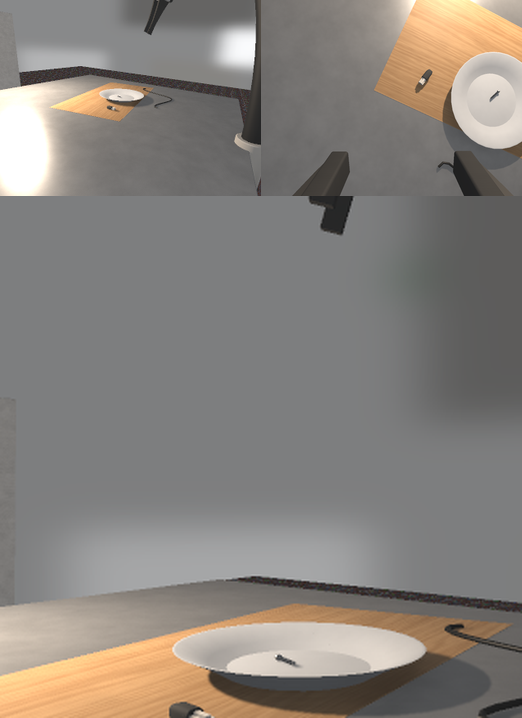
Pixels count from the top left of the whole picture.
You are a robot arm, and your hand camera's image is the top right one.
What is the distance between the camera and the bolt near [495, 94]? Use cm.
Estimated at 42.9 cm.

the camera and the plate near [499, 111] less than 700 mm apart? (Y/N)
Y.

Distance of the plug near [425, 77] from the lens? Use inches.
That's 16.1 in.

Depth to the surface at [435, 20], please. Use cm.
Roughly 43.8 cm.

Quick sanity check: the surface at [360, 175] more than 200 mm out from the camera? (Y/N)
Y.

